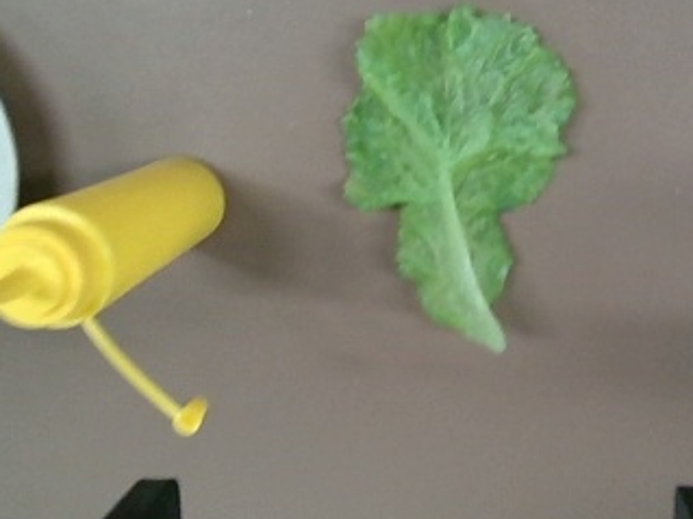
> Between point (203, 431) and point (674, 194), which is at greater depth?
point (203, 431)
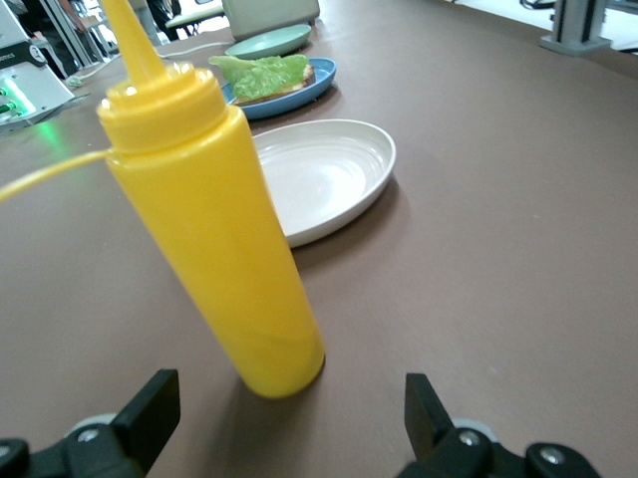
> Between point (577, 296) and point (550, 74), which is at greater depth?
point (550, 74)
